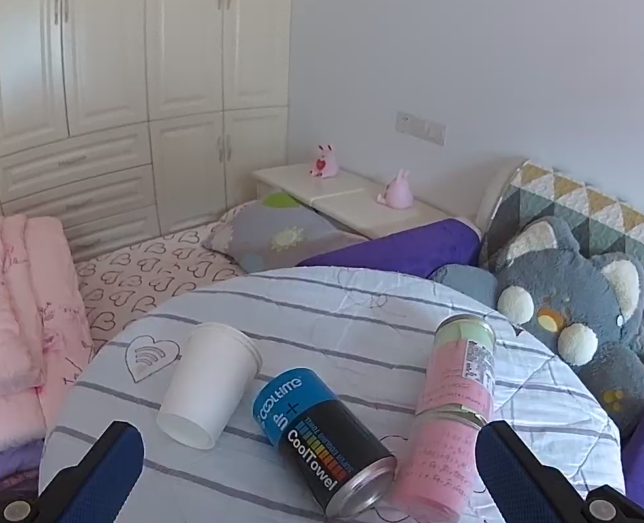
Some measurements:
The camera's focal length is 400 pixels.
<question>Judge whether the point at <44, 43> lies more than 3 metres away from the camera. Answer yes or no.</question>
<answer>No</answer>
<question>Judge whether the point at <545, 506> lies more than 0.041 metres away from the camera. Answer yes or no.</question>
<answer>Yes</answer>
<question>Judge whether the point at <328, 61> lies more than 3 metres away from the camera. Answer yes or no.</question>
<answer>No</answer>
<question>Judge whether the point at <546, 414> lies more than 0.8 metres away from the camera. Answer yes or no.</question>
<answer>No</answer>
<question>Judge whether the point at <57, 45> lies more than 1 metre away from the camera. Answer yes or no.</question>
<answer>Yes</answer>
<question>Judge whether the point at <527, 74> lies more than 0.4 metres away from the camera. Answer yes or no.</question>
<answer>Yes</answer>
